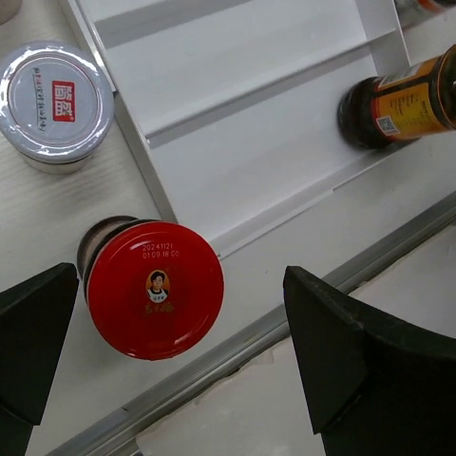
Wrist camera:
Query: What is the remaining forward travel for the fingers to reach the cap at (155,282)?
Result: 0.8 cm
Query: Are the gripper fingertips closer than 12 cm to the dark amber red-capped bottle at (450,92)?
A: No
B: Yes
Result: A: No
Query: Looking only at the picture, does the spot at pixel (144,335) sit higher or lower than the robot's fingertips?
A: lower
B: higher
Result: A: lower
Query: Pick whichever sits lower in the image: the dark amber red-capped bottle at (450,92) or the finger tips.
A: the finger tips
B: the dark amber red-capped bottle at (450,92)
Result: A: the finger tips
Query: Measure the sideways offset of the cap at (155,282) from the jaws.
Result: left: 1.1 cm
